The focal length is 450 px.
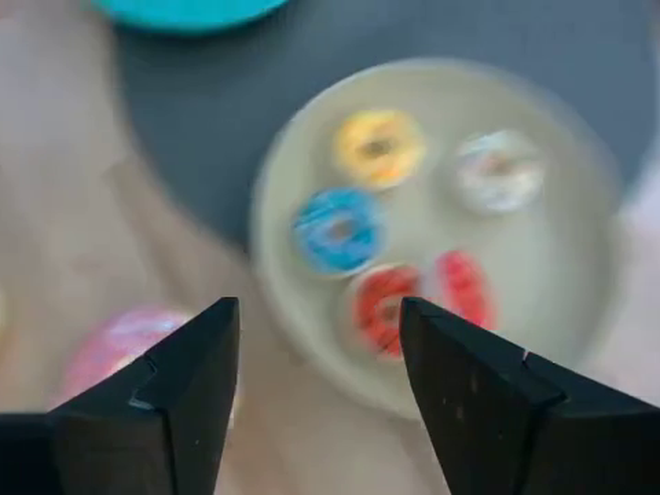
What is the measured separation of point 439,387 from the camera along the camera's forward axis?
0.287 ft

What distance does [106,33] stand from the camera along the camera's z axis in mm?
277

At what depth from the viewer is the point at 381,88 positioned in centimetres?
26.6

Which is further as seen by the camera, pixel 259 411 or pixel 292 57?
pixel 292 57

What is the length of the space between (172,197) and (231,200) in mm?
35

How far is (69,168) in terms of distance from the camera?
0.826ft

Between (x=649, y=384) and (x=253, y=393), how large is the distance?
0.728 ft

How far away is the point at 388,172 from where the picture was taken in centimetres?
25.8

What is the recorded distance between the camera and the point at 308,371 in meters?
0.24

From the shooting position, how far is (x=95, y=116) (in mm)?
262

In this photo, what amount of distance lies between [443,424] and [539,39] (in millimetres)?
316

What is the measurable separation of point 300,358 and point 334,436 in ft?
0.14

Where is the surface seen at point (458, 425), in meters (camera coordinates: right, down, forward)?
(0.022, 0.031, 0.081)

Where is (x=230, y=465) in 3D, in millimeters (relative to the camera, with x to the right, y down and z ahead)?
(-51, 112, 224)

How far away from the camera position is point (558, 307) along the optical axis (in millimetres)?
261

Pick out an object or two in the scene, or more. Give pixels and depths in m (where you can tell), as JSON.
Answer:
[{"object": "beige plate", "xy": [578, 261], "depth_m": 0.267}, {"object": "pink donut", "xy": [124, 351]}]

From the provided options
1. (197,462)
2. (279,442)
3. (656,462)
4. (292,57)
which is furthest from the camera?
(292,57)

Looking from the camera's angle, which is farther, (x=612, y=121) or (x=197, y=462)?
(x=612, y=121)
